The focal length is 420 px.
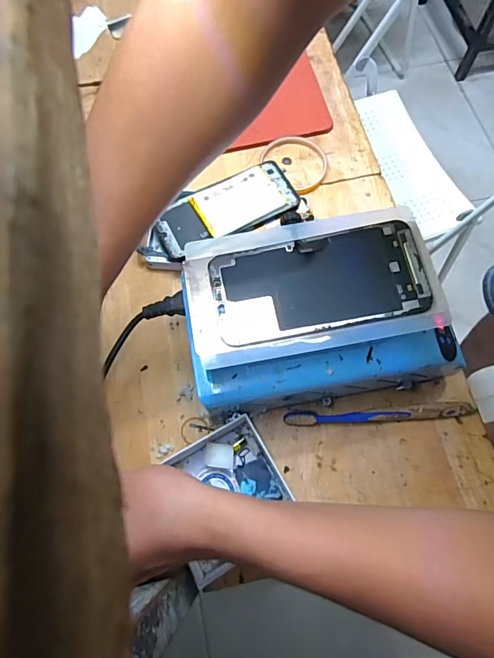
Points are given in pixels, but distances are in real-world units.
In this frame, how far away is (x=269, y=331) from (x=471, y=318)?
103.8cm

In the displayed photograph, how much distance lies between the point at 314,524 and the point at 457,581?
8.2cm

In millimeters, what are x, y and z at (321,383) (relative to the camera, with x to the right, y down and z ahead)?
(62, 45, 353)

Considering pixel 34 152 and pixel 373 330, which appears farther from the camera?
pixel 373 330

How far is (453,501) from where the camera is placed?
15.30 inches

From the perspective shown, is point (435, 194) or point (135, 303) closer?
point (135, 303)

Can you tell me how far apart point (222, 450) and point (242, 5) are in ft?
1.050

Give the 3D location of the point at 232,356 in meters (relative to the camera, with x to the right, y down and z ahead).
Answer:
(-0.010, 0.020, 0.306)

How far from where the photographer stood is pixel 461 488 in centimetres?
39.3

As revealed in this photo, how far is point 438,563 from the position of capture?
0.241 metres

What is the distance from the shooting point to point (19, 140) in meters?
0.244

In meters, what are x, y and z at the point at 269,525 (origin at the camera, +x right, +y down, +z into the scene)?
(0.014, 0.121, 0.258)

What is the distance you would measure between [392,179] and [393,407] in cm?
63.5

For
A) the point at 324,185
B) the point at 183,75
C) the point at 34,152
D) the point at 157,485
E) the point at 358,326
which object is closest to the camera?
the point at 183,75

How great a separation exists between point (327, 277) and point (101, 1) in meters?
0.600

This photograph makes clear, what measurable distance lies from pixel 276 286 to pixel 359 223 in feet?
0.277

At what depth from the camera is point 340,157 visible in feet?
1.738

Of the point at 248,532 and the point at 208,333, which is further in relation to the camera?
the point at 208,333

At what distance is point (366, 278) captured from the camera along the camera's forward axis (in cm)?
32.0

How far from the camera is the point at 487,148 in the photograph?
1.349 m

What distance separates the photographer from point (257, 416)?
16.61 inches

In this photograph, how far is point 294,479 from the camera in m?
0.400

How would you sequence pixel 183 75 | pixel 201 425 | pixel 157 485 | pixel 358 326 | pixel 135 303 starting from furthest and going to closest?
pixel 135 303, pixel 201 425, pixel 358 326, pixel 157 485, pixel 183 75
